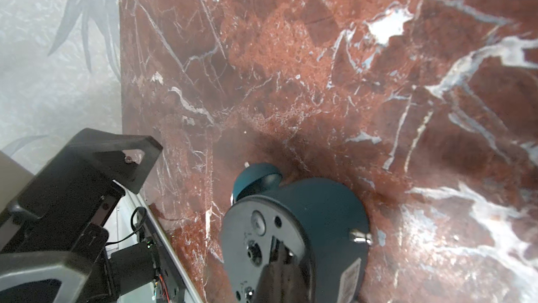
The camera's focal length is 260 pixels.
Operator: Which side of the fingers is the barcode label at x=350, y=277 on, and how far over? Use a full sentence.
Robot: Relative to the jaws, the side-to-side position of the barcode label at x=350, y=277 is 37 millimeters right.
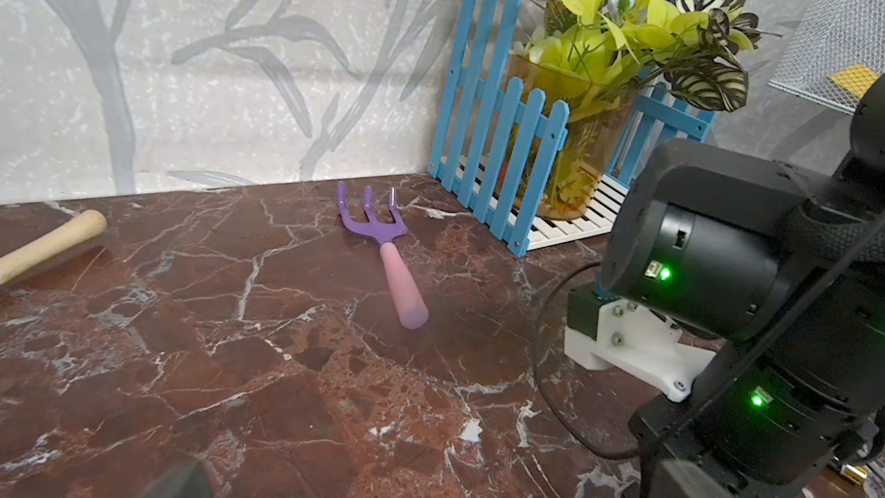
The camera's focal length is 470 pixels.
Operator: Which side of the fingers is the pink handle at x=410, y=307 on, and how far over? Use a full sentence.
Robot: Relative to the jaws, the side-to-side position of the pink handle at x=410, y=307 is 15 millimeters left.
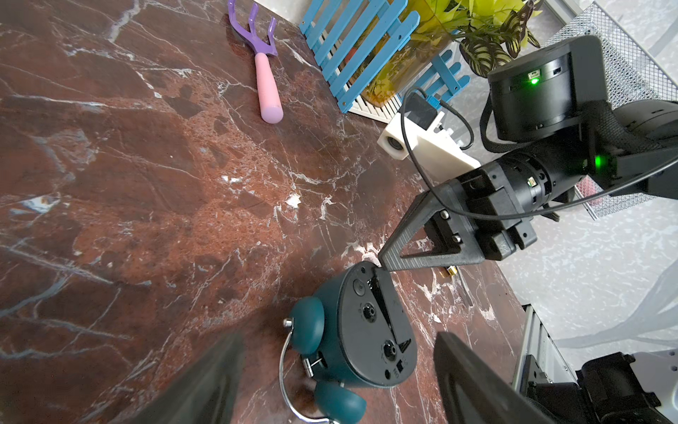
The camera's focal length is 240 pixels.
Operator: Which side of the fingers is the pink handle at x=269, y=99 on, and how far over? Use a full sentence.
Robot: Relative to the jaws, the side-to-side position of the pink handle at x=269, y=99 is 79 millimeters left.
